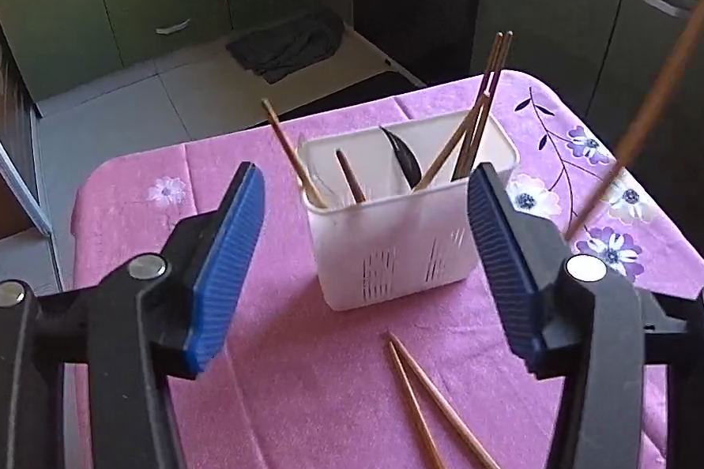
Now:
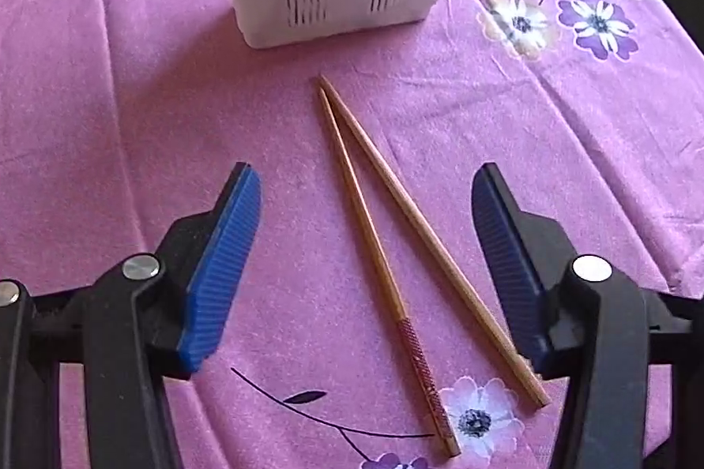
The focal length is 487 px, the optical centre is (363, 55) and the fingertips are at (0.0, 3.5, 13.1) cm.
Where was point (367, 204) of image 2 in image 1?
[427, 423]
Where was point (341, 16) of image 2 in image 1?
[403, 288]
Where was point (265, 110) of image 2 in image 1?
[347, 359]
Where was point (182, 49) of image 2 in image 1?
[279, 312]
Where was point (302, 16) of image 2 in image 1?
[374, 291]
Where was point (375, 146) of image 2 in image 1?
[433, 383]
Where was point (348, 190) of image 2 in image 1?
[412, 414]
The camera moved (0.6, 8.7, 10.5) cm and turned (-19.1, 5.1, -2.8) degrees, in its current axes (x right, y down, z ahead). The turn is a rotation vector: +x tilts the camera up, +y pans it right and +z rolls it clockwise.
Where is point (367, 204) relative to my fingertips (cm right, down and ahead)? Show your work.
Match in image 1: (427, 423)
Lens distortion: too large to triangulate
Estimated depth ~ 26.2 cm
Right of the camera ~ 0.2 cm
Down from the camera ~ 8.3 cm
From the fingertips = (right, down, depth) - fingertips = (0.2, 8.3, 26.2) - (0.0, 3.5, 13.1) = (0.2, 4.8, 13.1) cm
Between the fingers? no
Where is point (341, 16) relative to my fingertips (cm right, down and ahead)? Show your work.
Match in image 1: (403, 288)
Lens distortion: too large to triangulate
Estimated depth ~ 31.0 cm
Right of the camera = (x - centre x) * depth / focal length = (341 - 363) * 31.0 / 487 = -1.4 cm
Down from the camera = (y - centre y) * depth / focal length = (16 - 55) * 31.0 / 487 = -2.5 cm
From the fingertips = (right, down, depth) - fingertips = (-1.4, -2.5, 31.0) - (0.0, 3.5, 13.1) = (-1.4, -6.0, 17.9) cm
Between the fingers? no
